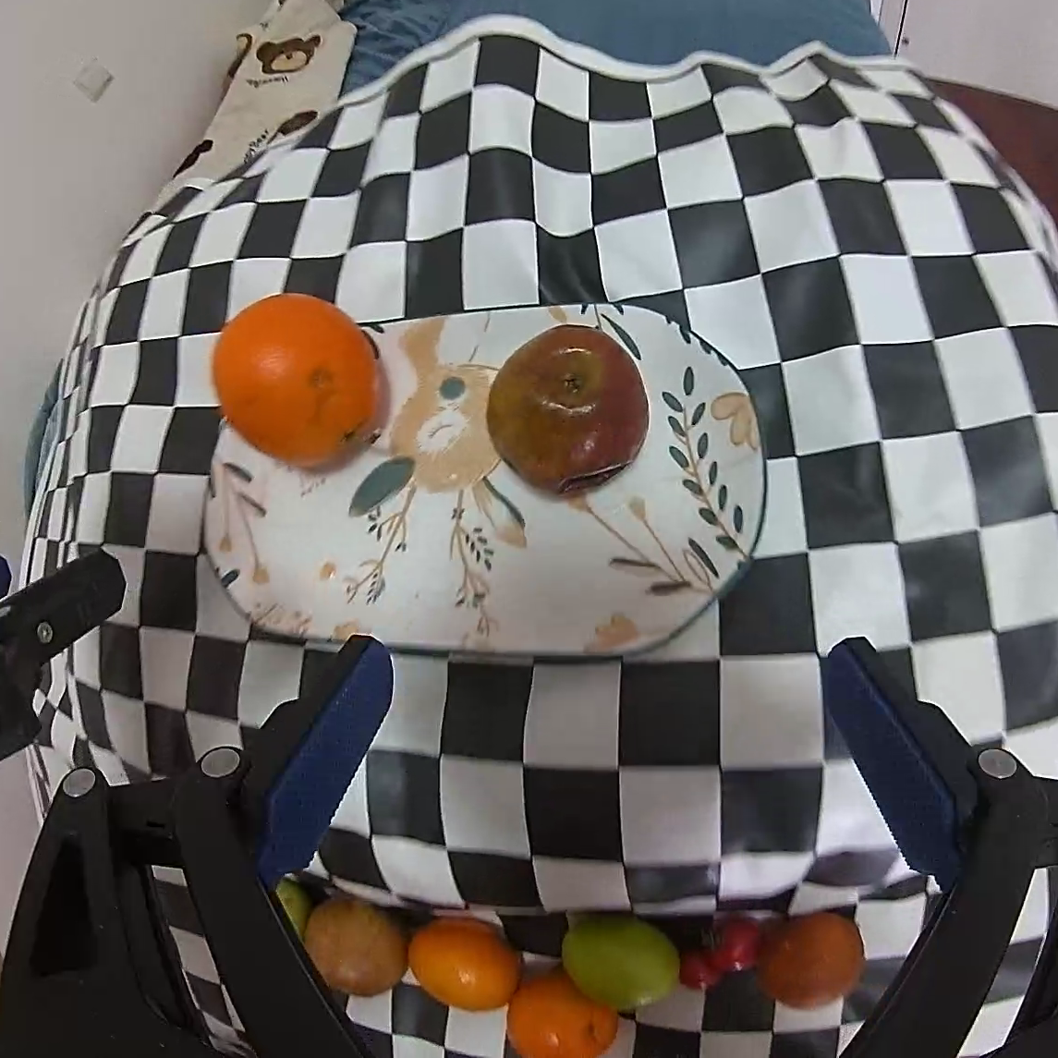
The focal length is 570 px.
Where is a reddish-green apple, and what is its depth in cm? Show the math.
Position in the image: (569, 408)
Endpoints: (502, 458), (634, 363)
Span in the image = sqrt((634 - 502)**2 + (458 - 363)**2) = 163 px
Real span ~ 6.4 cm
Distance from the camera = focal length * real span / span in the image = 570 * 6.4 / 163 = 22.4 cm
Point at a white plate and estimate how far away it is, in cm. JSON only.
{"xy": [516, 586], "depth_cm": 23.7}
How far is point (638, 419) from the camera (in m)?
0.219
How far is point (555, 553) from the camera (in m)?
0.242
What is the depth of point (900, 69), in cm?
27.1
